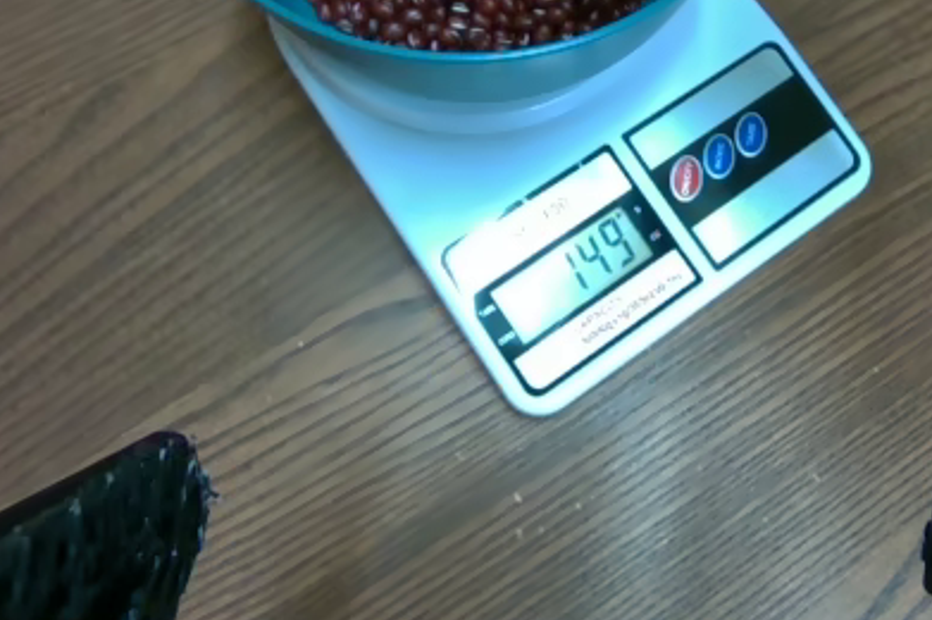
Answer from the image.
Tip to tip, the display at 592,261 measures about 5.1 cm.
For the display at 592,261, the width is 2.1 cm.
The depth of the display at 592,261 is 25.4 cm.
